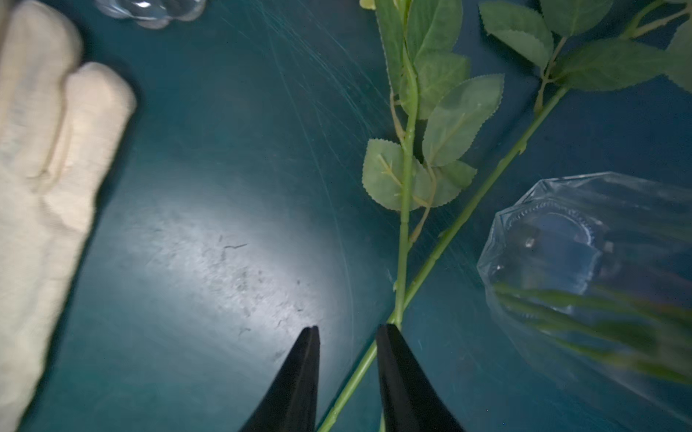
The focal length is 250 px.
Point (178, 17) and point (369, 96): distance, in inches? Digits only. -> 4.7
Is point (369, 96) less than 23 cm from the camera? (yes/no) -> Yes.
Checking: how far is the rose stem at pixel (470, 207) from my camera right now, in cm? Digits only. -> 16.7
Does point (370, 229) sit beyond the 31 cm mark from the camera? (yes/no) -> No.
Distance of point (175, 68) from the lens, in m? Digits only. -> 0.141
